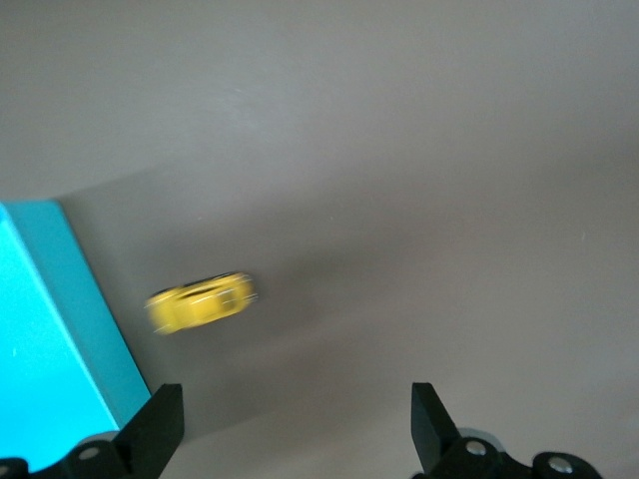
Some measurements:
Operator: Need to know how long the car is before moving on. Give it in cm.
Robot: close to 12.3cm
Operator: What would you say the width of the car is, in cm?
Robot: My estimate is 4.6cm.
